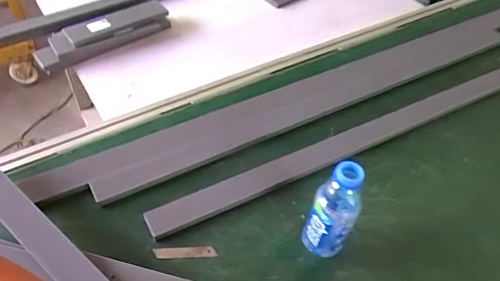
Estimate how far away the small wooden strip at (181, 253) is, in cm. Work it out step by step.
Endpoints: (153, 254), (215, 251)
Real span ≈ 10.5 cm
Span in the image = √((215 − 153)² + (254 − 251)²) = 62 px
Focal length ≈ 410 px
Depth = focal length × real span / span in the image = 410 × 10.5 / 62 = 69.4 cm
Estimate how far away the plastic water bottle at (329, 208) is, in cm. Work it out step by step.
Endpoints: (352, 161), (319, 256)
Real span ≈ 16.0 cm
Span in the image = √((352 − 319)² + (256 − 161)²) = 101 px
Depth = focal length × real span / span in the image = 410 × 16.0 / 101 = 65.0 cm
